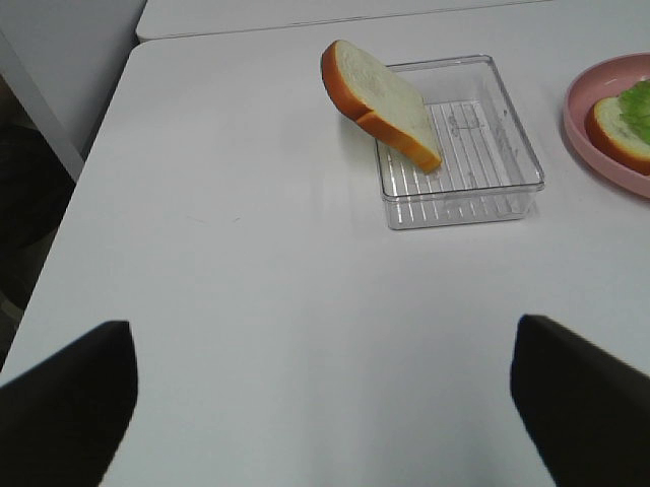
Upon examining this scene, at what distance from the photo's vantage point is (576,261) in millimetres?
411

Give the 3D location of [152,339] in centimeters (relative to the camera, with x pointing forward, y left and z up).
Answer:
(39.8, 13.4, -9.3)

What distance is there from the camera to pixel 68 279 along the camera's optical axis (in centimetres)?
44.3

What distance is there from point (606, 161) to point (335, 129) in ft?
0.851

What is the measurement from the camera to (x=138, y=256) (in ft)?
1.487

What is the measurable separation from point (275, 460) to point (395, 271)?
0.563 ft

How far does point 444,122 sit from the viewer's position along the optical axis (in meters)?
0.535

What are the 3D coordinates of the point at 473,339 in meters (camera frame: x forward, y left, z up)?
(0.374, -0.112, -0.088)

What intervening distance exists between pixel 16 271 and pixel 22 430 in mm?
933

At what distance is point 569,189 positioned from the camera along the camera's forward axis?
46.1cm

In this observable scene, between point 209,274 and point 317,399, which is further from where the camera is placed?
point 209,274

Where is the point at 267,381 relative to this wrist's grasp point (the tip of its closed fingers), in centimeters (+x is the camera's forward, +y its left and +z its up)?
(24.5, 4.0, -8.5)

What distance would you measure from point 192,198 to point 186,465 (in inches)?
9.71

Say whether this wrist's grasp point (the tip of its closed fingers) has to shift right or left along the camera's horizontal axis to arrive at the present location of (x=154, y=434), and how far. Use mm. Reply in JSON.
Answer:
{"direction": "left", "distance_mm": 116}

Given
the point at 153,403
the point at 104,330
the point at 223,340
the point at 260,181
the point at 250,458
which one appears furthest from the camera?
the point at 260,181

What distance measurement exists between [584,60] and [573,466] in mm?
593

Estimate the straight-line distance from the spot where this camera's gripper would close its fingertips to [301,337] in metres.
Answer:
0.273

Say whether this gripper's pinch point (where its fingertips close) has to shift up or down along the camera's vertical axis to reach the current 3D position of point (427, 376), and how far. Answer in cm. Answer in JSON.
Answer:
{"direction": "down", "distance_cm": 7.9}

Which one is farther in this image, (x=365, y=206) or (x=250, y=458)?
(x=365, y=206)

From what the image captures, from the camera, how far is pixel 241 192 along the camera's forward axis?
49.5 cm

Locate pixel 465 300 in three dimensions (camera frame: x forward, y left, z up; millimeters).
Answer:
(396, -112, -63)

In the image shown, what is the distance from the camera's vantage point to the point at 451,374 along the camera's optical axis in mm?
358

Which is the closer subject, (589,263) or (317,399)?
(317,399)

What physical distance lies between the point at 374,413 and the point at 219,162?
0.983ft

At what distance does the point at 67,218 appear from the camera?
49.1 centimetres

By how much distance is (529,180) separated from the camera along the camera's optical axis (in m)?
0.450

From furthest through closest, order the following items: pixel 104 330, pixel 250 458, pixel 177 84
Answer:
pixel 177 84 > pixel 250 458 > pixel 104 330
